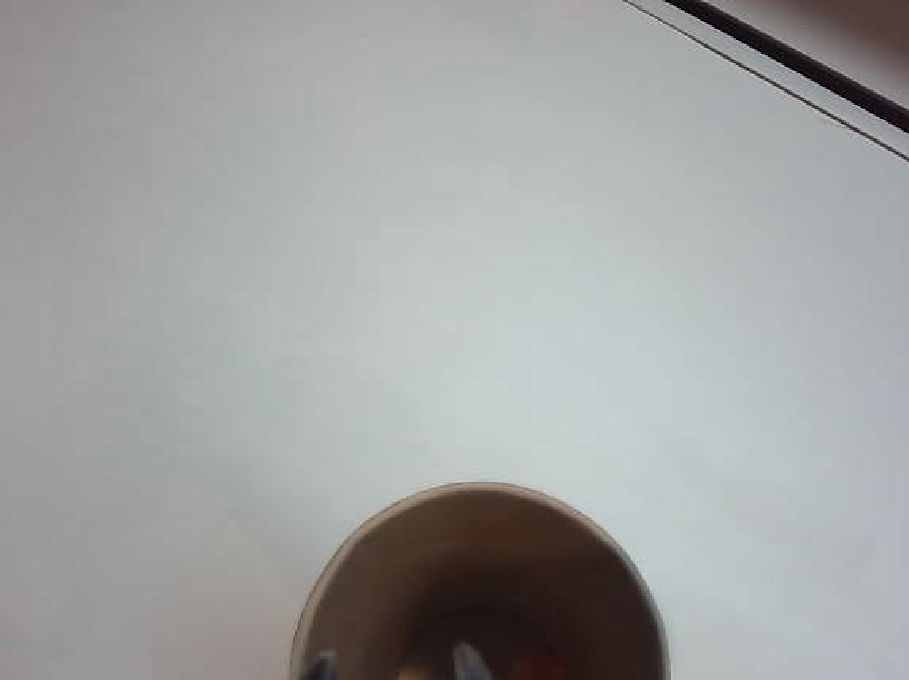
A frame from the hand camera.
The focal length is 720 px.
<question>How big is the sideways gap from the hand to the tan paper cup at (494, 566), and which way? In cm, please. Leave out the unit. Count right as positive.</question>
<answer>+1.5</answer>
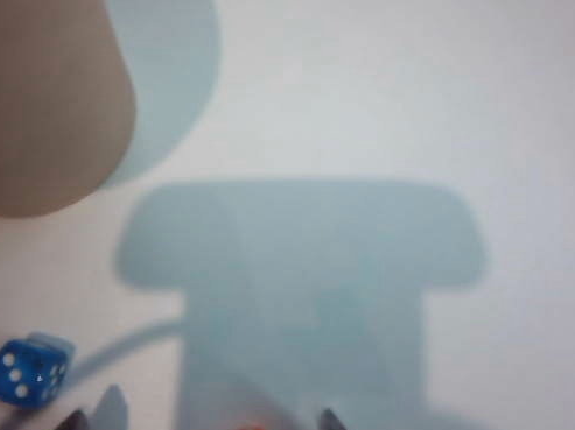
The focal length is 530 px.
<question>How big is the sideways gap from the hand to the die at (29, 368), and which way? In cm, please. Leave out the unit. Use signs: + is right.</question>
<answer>-3.8</answer>
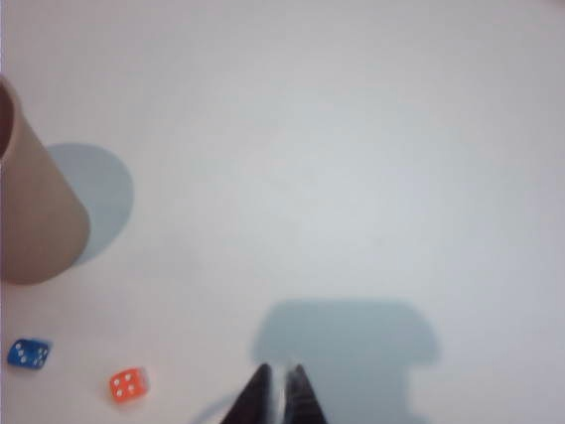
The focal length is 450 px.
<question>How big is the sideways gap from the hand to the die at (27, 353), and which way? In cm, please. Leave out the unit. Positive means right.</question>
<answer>-12.6</answer>
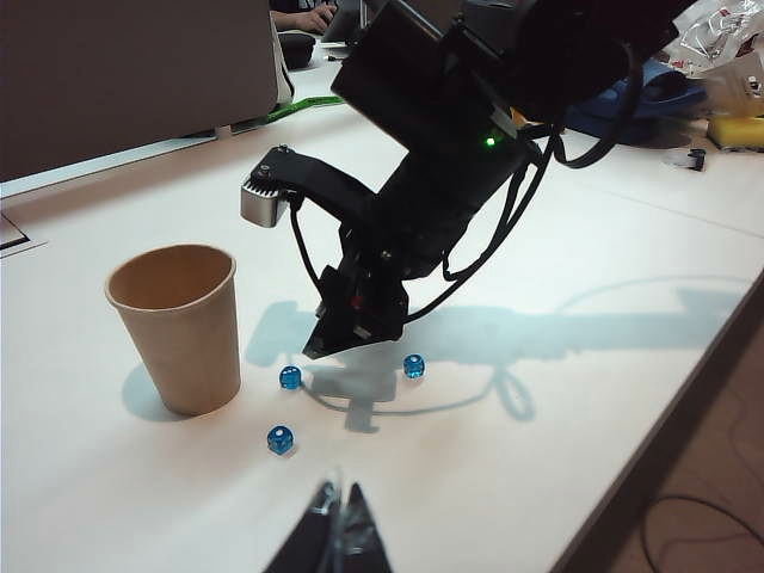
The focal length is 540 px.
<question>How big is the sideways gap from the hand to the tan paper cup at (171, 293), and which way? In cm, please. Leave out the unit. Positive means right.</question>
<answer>-14.1</answer>
